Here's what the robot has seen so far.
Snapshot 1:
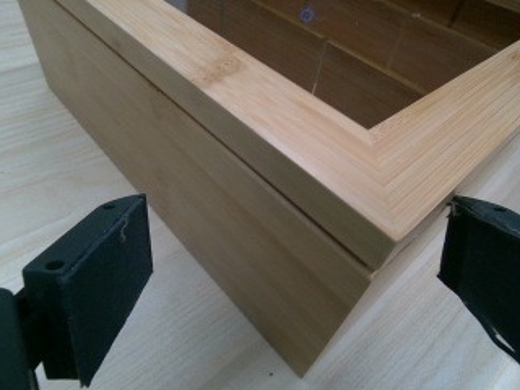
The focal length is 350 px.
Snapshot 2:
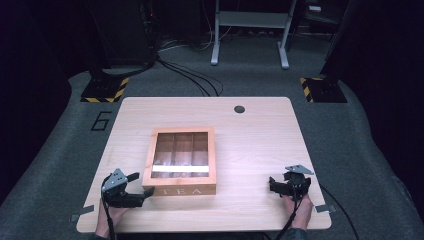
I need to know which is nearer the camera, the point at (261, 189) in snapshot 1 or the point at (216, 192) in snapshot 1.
the point at (261, 189) in snapshot 1
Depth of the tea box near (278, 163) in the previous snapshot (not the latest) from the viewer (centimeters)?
7.0 cm
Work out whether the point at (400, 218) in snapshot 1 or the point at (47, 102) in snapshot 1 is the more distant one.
the point at (47, 102) in snapshot 1
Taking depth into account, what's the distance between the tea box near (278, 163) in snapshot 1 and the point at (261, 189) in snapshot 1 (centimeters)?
2.1 cm
